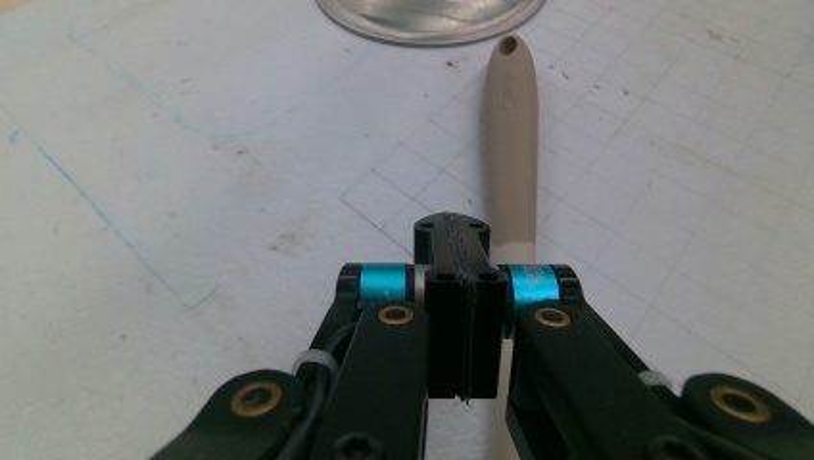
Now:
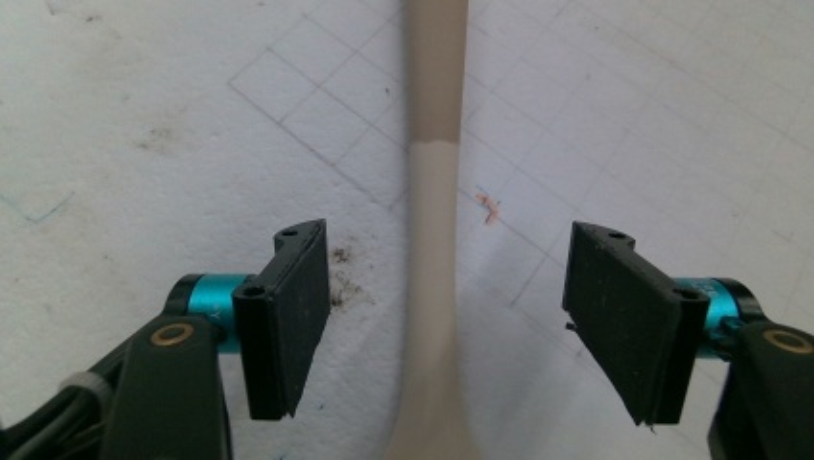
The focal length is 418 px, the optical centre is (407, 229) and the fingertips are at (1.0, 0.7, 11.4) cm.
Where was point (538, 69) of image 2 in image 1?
[602, 181]
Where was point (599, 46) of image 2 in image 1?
[657, 159]
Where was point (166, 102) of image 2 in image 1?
[292, 213]
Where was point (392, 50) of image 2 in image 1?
[473, 168]
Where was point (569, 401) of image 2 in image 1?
out of view
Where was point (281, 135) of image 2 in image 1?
[382, 239]
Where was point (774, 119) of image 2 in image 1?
out of view
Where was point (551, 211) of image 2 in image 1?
[627, 307]
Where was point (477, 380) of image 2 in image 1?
out of view
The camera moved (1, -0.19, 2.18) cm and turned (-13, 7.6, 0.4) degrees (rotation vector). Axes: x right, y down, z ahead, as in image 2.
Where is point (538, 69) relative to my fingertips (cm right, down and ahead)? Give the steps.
Same point in image 1: (602, 181)
Lens distortion: small
Corrected for the turn = (602, 181) rotated by (13, -7.6, -0.4) degrees = (545, 85)
Parallax in y = 85 − 69 = 16 px
Pixels from centre = 85 − 229 = -144 px
Depth = (focal length × move down − pixels from centre × move ahead) ÷ parallax = (418 × (-0.19) − (-144) × 2.18) ÷ 16 = (-79.42 − (-313.92)) ÷ 16 = 234.5 ÷ 16 = 14.7 cm
Right of the camera = (x − centre x) × depth ÷ focal length = (538 − 407) × 14.7 ÷ 418 = 4.6 cm
Down from the camera = (y − centre y) × depth ÷ focal length = (69 − 229) × 14.7 ÷ 418 = -5.6 cm
From the fingertips = (right, down, depth) − fingertips = (4.6, -5.6, 14.7) − (1.0, 0.7, 11.4) = (3.6, -6.3, 3.3) cm
Between the fingers? no
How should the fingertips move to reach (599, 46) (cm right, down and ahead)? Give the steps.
Same point in image 1: (657, 159)
Lens distortion: small
Corrected for the turn = (657, 159) rotated by (13, -7.6, -0.4) degrees = (599, 63)
Parallax in y = 63 − 46 = 17 px
Pixels from centre = 63 − 229 = -166 px
Depth = (focal length × move down − pixels from centre × move ahead) ÷ parallax = (418 × (-0.19) − (-166) × 2.18) ÷ 17 = (-79.42 − (-361.88)) ÷ 17 = 282.46 ÷ 17 = 16.6 cm
Right of the camera = (x − centre x) × depth ÷ focal length = (599 − 407) × 16.6 ÷ 418 = 7.6 cm
Down from the camera = (y − centre y) × depth ÷ focal length = (46 − 229) × 16.6 ÷ 418 = -7.3 cm
From the fingertips = (right, down, depth) − fingertips = (7.6, -7.3, 16.6) − (1.0, 0.7, 11.4) = (6.6, -8.0, 5.2) cm
Between the fingers? no
